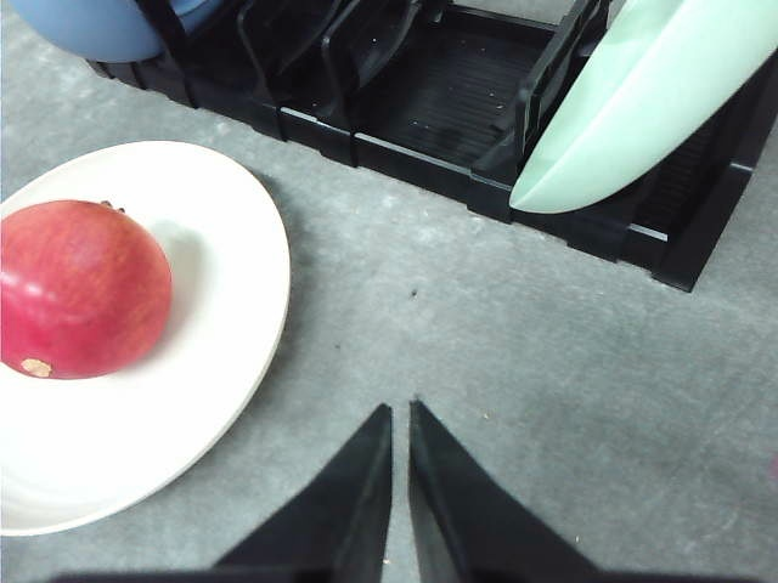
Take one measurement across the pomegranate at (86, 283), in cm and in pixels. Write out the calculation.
Real size ≈ 7.5 cm
Opposite edges: (86, 201), (86, 378)
Apparent size = 378 − 201 = 177 px
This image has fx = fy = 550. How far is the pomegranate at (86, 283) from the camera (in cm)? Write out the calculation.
Depth = focal length × real size ÷ apparent size = 550 × 7.5 ÷ 177 = 23.3 cm
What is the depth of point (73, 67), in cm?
39.1
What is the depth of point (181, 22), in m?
0.32
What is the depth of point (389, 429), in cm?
11.1
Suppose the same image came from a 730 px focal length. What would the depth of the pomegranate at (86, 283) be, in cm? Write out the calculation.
Depth = focal length × real size ÷ apparent size = 730 × 7.5 ÷ 177 = 30.9 cm
